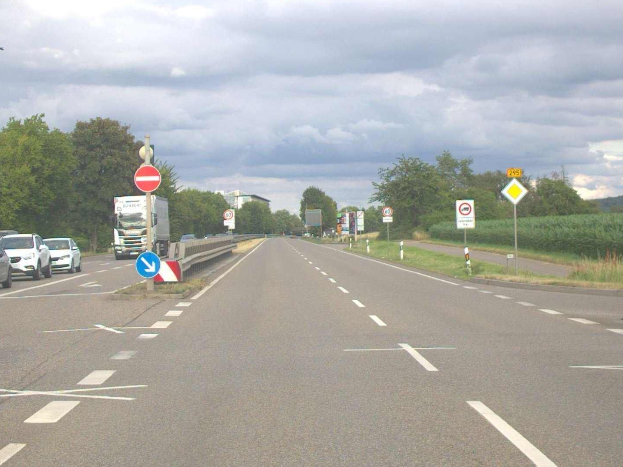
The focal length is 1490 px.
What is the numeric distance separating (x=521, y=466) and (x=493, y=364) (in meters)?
7.59

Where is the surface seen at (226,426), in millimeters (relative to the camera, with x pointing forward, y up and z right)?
(11661, -1502, -667)

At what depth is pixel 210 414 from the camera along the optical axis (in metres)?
12.6

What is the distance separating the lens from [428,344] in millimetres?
20300

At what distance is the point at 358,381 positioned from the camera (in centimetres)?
1525

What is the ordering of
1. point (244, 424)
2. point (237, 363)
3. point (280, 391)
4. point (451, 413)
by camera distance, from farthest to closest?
1. point (237, 363)
2. point (280, 391)
3. point (451, 413)
4. point (244, 424)

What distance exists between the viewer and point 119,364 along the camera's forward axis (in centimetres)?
1699

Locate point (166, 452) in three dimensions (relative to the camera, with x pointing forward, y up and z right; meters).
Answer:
(10.38, -1.52, -1.01)

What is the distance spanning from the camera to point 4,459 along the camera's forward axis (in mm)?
9903

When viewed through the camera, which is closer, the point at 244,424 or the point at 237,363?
the point at 244,424

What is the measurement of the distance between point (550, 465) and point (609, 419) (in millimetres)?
2622

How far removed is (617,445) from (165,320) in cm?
1462

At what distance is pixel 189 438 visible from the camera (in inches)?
436

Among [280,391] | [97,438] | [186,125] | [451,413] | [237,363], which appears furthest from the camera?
[186,125]

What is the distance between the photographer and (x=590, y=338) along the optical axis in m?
21.8

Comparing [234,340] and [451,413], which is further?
[234,340]

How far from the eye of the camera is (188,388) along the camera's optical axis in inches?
570

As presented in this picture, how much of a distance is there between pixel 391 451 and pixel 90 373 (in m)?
6.15

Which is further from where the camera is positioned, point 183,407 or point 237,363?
point 237,363

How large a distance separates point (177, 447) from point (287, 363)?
22.2 feet

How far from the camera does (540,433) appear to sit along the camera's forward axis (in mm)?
11375

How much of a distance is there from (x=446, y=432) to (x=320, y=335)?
34.9 feet

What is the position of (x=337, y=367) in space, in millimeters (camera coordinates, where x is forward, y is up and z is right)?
(16737, -1497, 287)
